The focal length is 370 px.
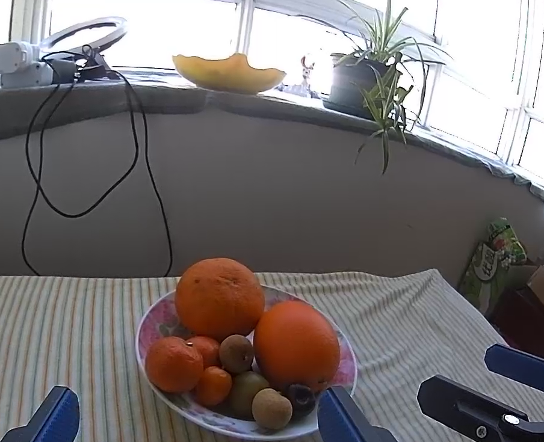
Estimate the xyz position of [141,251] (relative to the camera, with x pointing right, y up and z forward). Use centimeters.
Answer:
(-20.8, -4.6, 56.6)

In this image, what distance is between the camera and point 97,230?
0.52 meters

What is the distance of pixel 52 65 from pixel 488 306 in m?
1.03

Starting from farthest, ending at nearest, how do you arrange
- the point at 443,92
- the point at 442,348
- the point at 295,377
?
the point at 443,92
the point at 442,348
the point at 295,377

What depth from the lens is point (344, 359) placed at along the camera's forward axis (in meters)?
0.29

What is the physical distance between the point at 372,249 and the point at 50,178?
1.955ft

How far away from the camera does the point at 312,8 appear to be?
1.21 meters

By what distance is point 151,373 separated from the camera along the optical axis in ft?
0.67

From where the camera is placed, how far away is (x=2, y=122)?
40.5 centimetres

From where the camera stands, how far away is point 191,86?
0.53 metres

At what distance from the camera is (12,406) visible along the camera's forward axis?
0.620 feet

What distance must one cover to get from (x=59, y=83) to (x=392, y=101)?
19.25 inches

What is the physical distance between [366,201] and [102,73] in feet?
1.64

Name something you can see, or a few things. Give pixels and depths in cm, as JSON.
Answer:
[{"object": "flowered plate", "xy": [348, 368], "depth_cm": 27.6}]

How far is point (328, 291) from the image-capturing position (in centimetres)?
43.0

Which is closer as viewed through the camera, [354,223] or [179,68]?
[179,68]

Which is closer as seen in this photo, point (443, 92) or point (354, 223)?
point (354, 223)

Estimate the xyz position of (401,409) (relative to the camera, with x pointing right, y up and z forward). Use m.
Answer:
(0.120, -0.156, 0.279)
